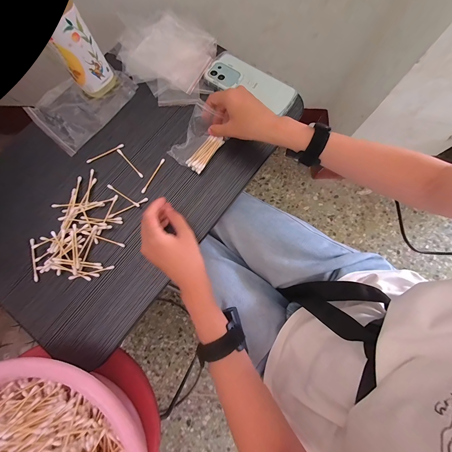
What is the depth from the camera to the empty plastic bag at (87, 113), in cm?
41.1
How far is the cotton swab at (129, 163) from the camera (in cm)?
38.8
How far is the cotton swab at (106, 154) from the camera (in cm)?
39.3
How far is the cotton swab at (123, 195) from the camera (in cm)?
37.0
